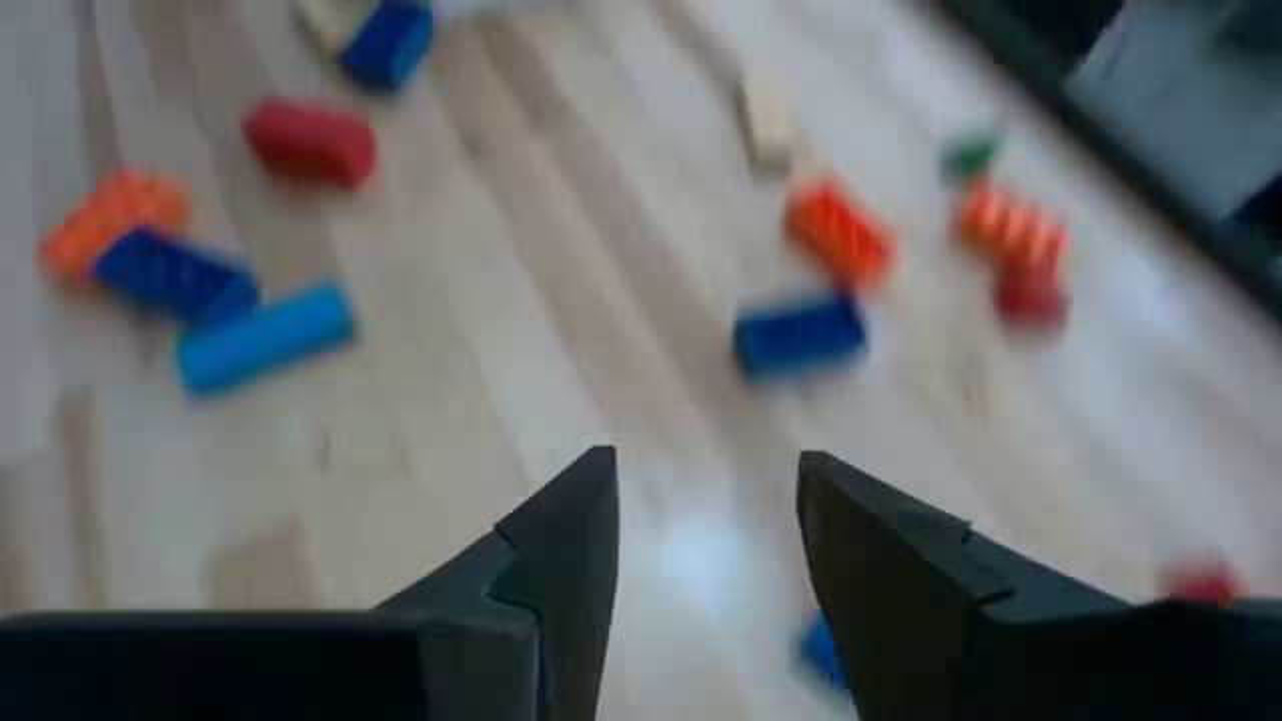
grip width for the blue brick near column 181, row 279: 0.034 m
